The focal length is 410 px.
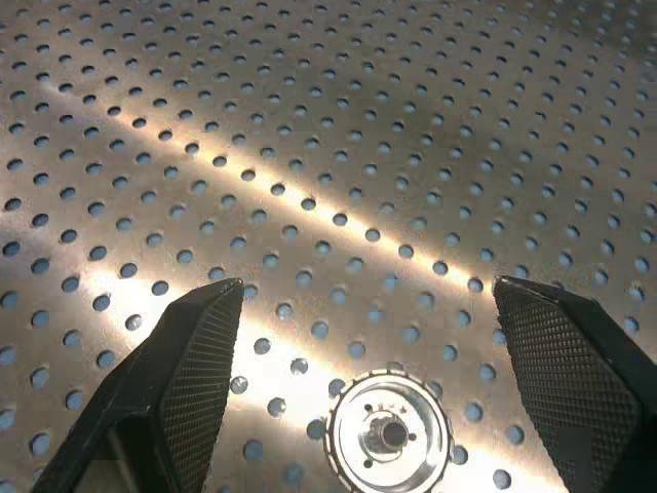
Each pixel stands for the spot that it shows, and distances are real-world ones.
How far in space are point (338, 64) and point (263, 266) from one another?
0.534 ft

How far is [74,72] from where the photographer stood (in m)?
0.264

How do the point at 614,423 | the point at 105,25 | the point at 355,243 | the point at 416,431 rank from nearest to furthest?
the point at 614,423 → the point at 416,431 → the point at 355,243 → the point at 105,25

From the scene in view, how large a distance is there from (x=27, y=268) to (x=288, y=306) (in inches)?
5.32

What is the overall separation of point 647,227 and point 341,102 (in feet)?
0.680

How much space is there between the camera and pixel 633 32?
0.327 metres

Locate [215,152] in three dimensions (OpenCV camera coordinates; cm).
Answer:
(-6.6, -5.8, 24.4)

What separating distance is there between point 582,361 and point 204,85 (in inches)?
10.45

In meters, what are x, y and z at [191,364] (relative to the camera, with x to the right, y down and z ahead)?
(-0.023, 0.020, 0.069)

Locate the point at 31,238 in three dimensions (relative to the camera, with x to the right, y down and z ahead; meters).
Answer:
(-0.154, -0.005, 0.211)

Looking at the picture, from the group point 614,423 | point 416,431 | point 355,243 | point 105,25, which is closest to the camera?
point 614,423

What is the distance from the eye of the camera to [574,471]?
0.228ft

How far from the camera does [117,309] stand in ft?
0.652

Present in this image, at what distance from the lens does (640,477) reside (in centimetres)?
6.0

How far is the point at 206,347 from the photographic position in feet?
0.250

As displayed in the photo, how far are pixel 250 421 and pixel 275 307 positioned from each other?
5.5 cm

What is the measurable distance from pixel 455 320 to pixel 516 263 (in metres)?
0.053

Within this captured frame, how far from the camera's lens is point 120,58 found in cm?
27.3

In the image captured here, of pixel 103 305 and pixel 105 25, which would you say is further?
pixel 105 25

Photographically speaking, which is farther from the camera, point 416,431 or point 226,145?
point 226,145

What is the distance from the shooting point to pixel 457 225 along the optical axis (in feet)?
0.774

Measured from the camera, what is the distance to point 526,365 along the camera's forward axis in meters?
0.087

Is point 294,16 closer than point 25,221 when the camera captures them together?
No
